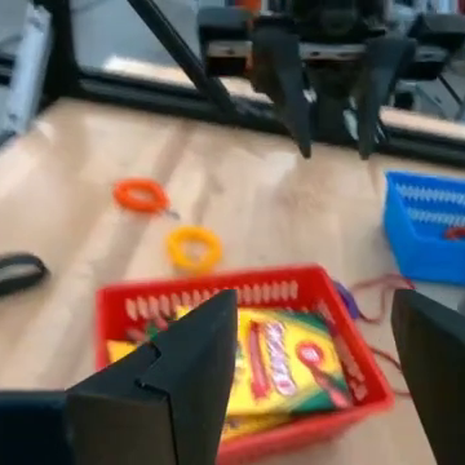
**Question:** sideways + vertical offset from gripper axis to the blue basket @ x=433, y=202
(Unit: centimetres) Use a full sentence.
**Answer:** The alignment correction needed for the blue basket @ x=433, y=202 in the gripper's frame is 16.1 cm right and 7.0 cm down.

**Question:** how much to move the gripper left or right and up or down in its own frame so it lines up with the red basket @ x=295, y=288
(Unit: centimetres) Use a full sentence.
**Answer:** To center the red basket @ x=295, y=288 on the tool axis, the gripper moves 0.5 cm right and 8.6 cm down.

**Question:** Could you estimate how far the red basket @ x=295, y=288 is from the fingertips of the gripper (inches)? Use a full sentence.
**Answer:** The straight-line distance between the gripper tips and the red basket @ x=295, y=288 is 7.6 in.

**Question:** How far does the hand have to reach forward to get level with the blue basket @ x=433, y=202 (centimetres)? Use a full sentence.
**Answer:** Ignoring sideways offset, the blue basket @ x=433, y=202 is ahead of the fingertips along the approach axis by 33.8 cm.

